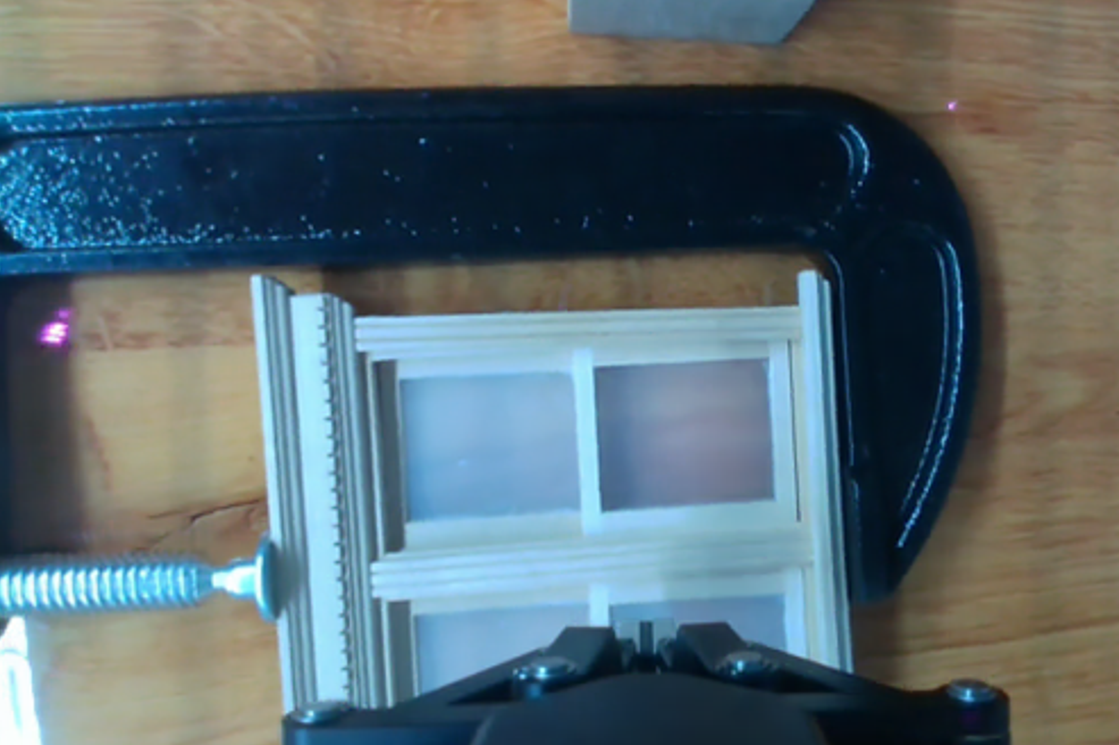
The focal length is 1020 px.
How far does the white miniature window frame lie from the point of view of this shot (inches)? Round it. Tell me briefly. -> About 10 in.
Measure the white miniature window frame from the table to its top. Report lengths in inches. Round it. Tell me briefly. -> It stands 1 in high.
